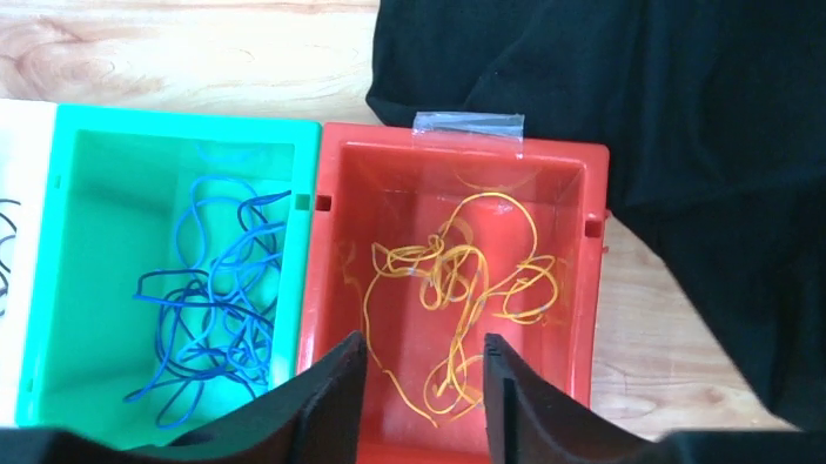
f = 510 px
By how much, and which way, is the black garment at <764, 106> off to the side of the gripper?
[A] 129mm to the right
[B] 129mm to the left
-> [A]
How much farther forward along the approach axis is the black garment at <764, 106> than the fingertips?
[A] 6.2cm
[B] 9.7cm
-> [B]
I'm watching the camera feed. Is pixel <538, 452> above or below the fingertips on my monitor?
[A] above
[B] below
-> [B]
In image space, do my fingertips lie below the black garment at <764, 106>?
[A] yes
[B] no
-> [A]
